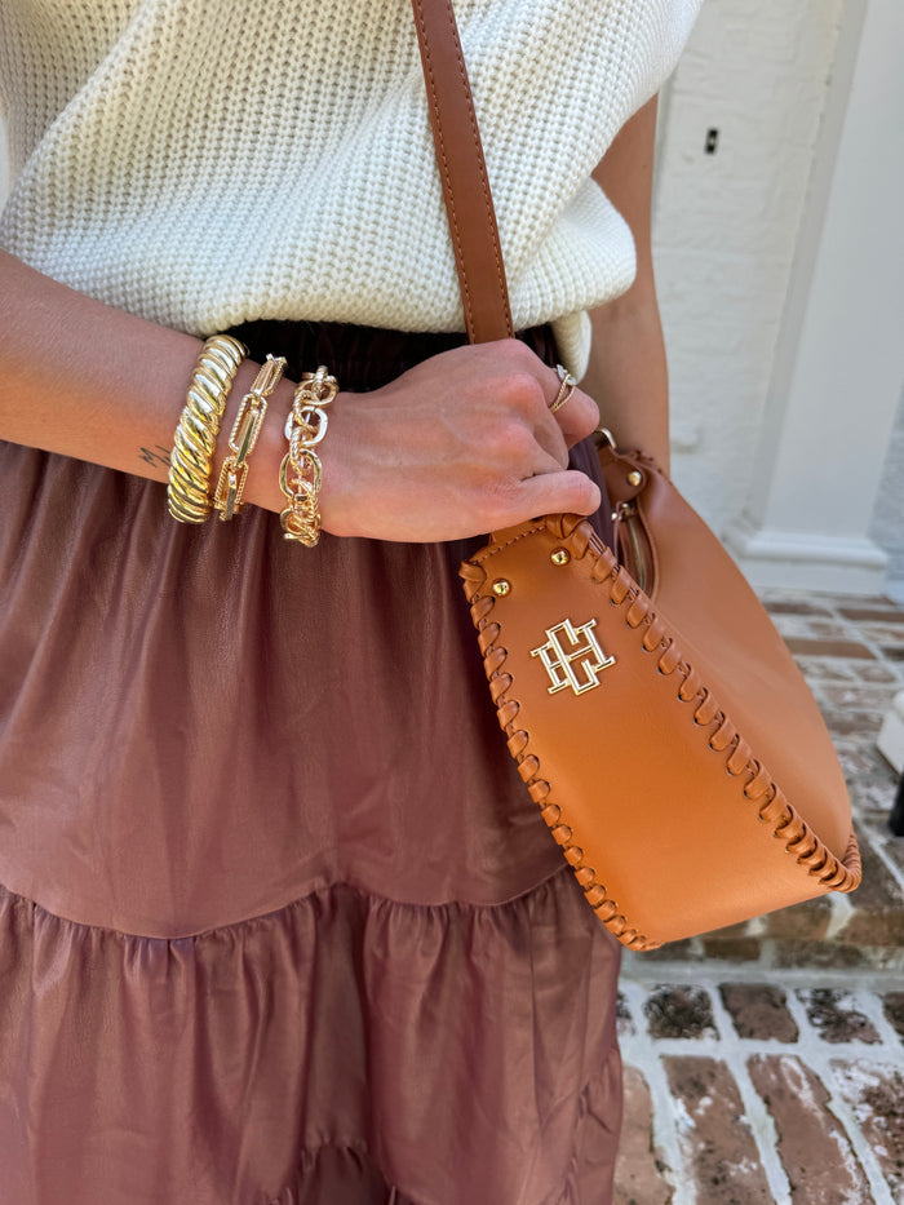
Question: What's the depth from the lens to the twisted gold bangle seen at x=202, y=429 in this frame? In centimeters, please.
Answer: 35.3

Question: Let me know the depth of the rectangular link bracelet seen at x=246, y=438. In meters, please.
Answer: 0.359

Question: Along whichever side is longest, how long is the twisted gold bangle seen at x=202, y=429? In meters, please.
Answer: 0.065

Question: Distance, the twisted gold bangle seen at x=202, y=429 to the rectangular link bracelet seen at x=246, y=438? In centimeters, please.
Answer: 1.5

